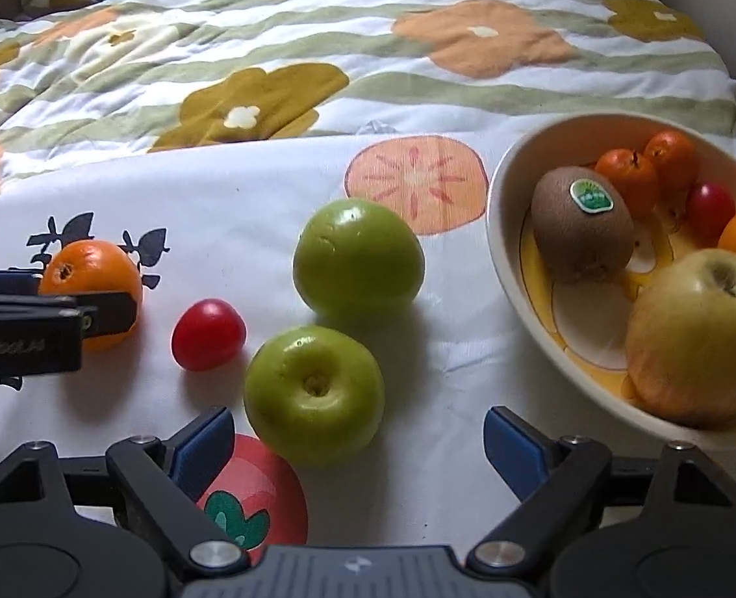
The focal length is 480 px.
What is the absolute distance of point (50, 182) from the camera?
30.9cm

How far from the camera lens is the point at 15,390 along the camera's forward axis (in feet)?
0.705

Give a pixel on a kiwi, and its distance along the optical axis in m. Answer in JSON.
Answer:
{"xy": [580, 223], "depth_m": 0.195}

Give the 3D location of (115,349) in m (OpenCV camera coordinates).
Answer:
(-0.130, 0.026, 0.226)

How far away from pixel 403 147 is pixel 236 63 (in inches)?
22.21

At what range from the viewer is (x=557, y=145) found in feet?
0.804

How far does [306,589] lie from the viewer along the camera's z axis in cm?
5.1

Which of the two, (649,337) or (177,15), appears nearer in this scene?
(649,337)

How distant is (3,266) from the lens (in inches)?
10.45

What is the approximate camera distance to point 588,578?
4.9 cm

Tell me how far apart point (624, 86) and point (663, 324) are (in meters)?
0.626

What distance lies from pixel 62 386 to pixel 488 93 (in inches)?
23.84

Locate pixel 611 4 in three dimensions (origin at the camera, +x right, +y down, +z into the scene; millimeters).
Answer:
(502, -598, 763)

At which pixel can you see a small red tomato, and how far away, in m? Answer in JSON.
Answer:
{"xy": [206, 333], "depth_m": 0.203}

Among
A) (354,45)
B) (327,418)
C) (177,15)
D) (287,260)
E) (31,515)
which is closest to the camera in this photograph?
(31,515)

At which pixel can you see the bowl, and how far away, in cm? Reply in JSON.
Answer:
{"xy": [505, 264], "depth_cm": 19.4}

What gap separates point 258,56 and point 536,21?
0.487 meters

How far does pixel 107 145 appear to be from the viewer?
64.9 centimetres

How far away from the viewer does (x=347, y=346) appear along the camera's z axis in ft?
0.558

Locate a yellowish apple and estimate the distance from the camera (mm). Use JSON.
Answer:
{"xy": [703, 337], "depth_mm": 142}

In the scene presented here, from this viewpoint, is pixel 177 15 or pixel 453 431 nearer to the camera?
pixel 453 431
